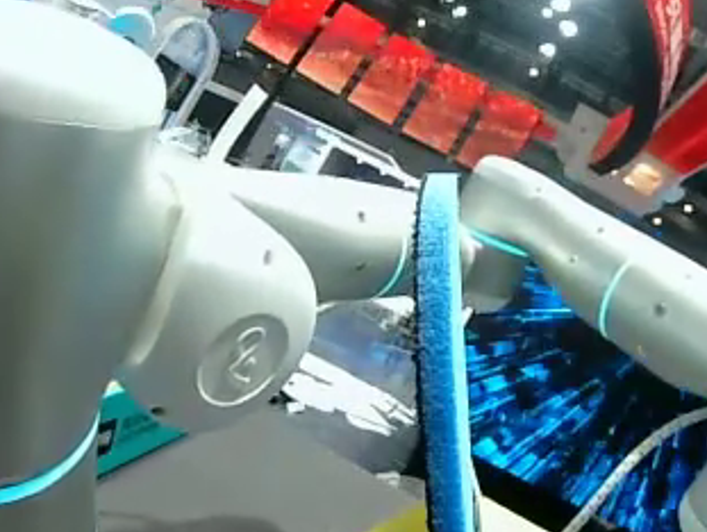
which of the surface at column 464, row 64 and the surface at column 173, row 19 does the camera see from farther away the surface at column 464, row 64
Does the surface at column 242, row 14 lie beyond 50 feet of the camera? nope
From the camera's point of view, is the surface at column 212, row 87 more than 40 feet away? nope
In this image, which is closer: the surface at column 408, row 455 or the surface at column 401, row 30? the surface at column 408, row 455
Estimate the camera's range to the surface at column 392, row 3. [feet] A rough figure will do. Don't use digits. twenty-one feet
Judging from the image, how far is the surface at column 408, row 455 from the surface at column 173, row 19? [feet] A rough figure will do. Don't use digits. eighteen feet
Length of the straight line joining the surface at column 401, row 30 and the surface at column 212, row 87? [feet] A rough figure will do. Don't use digits. nine feet
Measure how far the surface at column 242, row 14 and the surface at column 464, row 64 are from each other. [feet] A rough figure will do. Don't use digits. twelve feet
